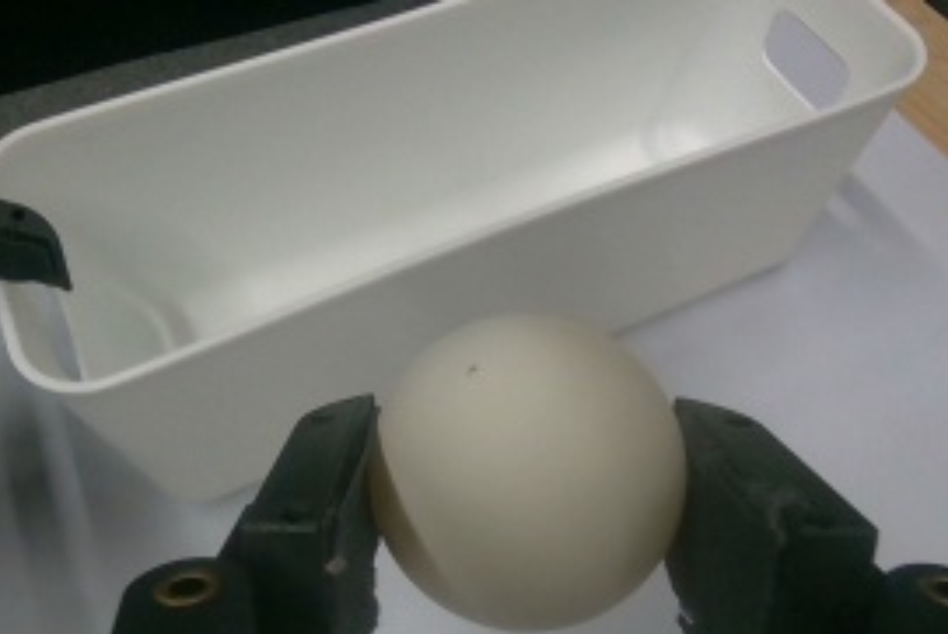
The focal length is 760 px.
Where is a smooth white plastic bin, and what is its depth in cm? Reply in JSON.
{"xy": [442, 194], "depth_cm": 31.4}
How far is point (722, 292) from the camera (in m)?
0.30
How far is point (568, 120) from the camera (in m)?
0.31
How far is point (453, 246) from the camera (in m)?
0.20
